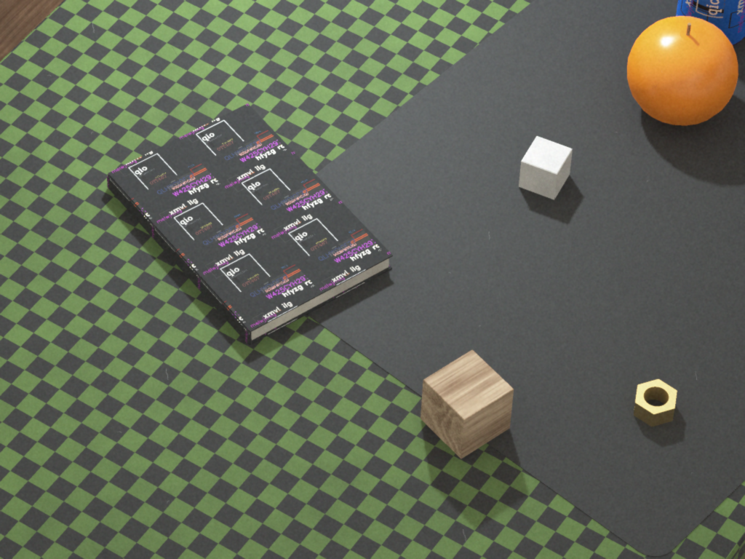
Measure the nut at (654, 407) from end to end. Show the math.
Real size ~ 3.2 cm
Endpoints: (652, 426), (658, 379)
Apparent size = sqrt((658 - 652)**2 + (426 - 379)**2) = 47 px
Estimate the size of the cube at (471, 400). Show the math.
Real size ~ 5.9 cm
Endpoints: (429, 427), (504, 380)
Apparent size = sqrt((504 - 429)**2 + (427 - 380)**2) = 89 px
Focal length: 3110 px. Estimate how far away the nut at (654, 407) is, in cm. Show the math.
Depth = focal length * real size / apparent size = 3110 * 3.2 / 47 = 211.7 cm
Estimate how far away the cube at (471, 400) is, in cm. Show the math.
Depth = focal length * real size / apparent size = 3110 * 5.9 / 89 = 206.2 cm
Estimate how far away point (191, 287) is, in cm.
208.1
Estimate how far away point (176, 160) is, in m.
2.135
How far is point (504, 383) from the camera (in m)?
1.981
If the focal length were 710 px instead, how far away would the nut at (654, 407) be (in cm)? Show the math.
Depth = focal length * real size / apparent size = 710 * 3.2 / 47 = 48.3 cm
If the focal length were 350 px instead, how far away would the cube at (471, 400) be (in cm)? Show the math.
Depth = focal length * real size / apparent size = 350 * 5.9 / 89 = 23.2 cm
